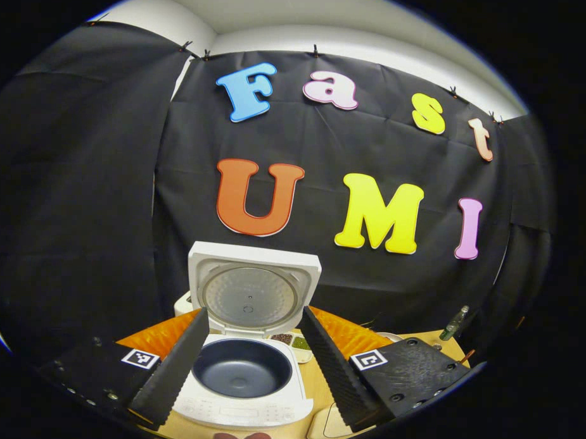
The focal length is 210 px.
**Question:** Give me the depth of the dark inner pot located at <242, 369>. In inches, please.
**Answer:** 12.6 inches

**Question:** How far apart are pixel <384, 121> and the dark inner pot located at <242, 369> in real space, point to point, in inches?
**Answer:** 38.1 inches

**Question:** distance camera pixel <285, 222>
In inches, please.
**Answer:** 26.4 inches

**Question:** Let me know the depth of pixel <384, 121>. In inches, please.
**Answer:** 24.8 inches

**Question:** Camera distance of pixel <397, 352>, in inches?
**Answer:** 2.6 inches

